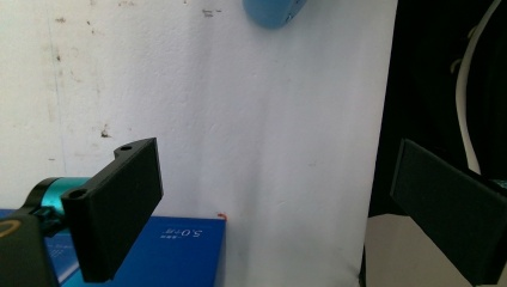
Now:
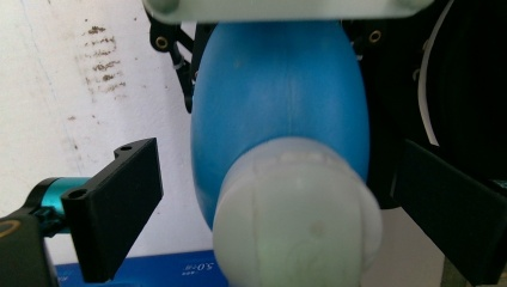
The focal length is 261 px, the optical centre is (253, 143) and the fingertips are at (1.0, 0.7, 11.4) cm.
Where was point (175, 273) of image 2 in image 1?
[153, 234]
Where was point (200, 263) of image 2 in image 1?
[185, 229]
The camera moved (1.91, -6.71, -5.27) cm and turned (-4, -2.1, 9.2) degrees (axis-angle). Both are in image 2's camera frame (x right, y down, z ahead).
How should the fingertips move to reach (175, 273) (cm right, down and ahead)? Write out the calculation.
Same point in image 1: (153, 234)
Lens distortion: small
With the camera's turn undone = (153, 234) rotated by (4, 2.1, -9.2) degrees = (180, 227)
Disparity in y = 227 - 273 = -46 px
Pixels from centre = 227 - 143 = 84 px
Depth = (focal length · move down - pixels from centre · move ahead) / disparity = (261 · (-6.71) - 84 · (-5.27)) / (-46) = (-1751.31 - (-442.68)) / (-46) = -1308.63 / (-46) = 28.4 cm
Right of the camera ≈ -8.7 cm
Down from the camera ≈ 14.2 cm
Offset = (right, down, depth) - fingertips = (-8.7, 14.2, 28.4) - (1.0, 0.7, 11.4) = (-9.7, 13.5, 17.0) cm
Between the fingers? no
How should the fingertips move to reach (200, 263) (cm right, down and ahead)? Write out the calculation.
Same point in image 1: (185, 229)
Lens distortion: small
With the camera's turn undone = (185, 229) rotated by (4, 2.1, -9.2) degrees = (209, 217)
Disparity in y = 217 - 263 = -46 px
Pixels from centre = 217 - 143 = 74 px
Depth = (focal length · move down - pixels from centre · move ahead) / disparity = (261 · (-6.71) - 74 · (-5.27)) / (-46) = (-1751.31 - (-389.98)) / (-46) = -1361.33 / (-46) = 29.6 cm
Right of the camera = (x - centre x) · depth / focal length = (200 - 253) · 29.6 / 261 = -6.0 cm
Down from the camera = (y - centre y) · depth / focal length = (263 - 143) · 29.6 / 261 = 13.6 cm
Offset = (right, down, depth) - fingertips = (-6.0, 13.6, 29.6) - (1.0, 0.7, 11.4) = (-7.0, 12.9, 18.2) cm
Between the fingers? no
